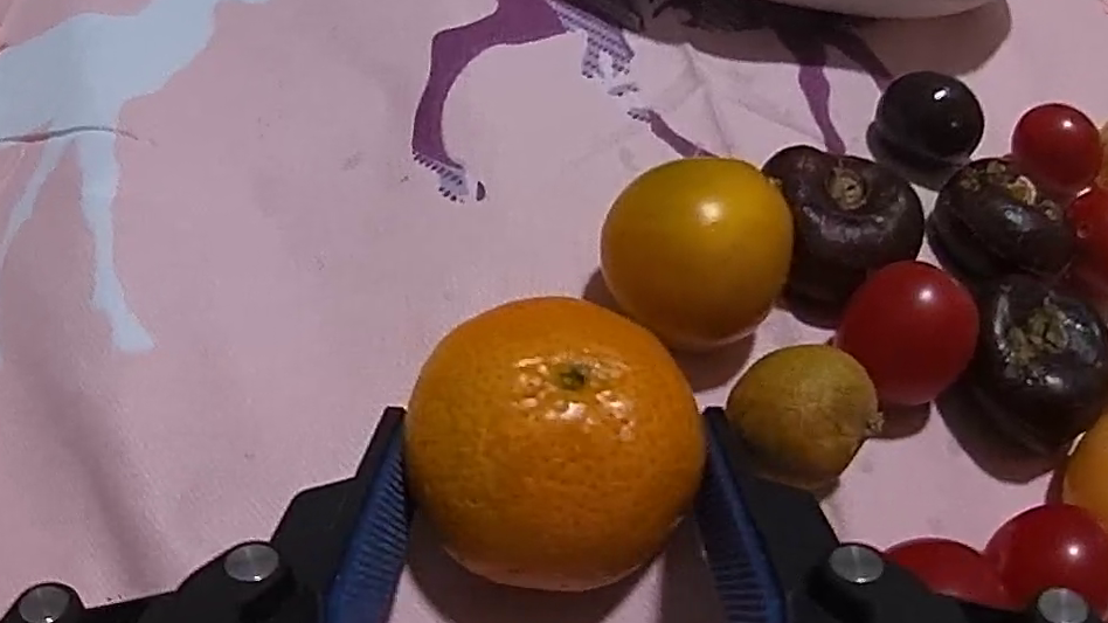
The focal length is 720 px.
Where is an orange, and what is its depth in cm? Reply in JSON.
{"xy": [552, 427], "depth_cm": 9.6}
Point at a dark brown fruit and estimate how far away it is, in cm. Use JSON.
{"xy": [994, 221], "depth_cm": 15.4}
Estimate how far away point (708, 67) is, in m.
0.21
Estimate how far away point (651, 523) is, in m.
0.10
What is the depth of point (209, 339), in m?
0.14
